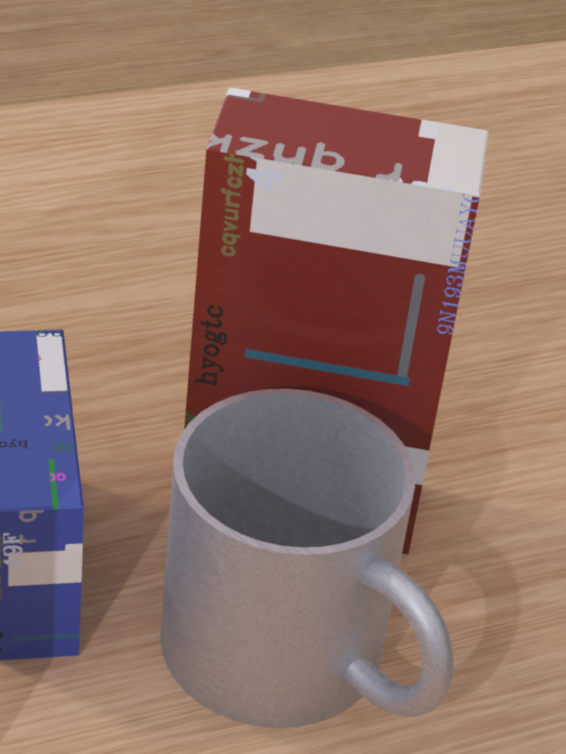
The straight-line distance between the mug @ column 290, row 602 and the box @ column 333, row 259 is 11 cm.
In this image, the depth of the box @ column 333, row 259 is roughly 58 cm.
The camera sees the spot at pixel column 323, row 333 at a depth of 60 cm.
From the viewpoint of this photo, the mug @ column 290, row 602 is 55 cm away.
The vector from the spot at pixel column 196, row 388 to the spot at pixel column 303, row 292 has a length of 6 cm.
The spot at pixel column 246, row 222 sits 58 cm from the camera.
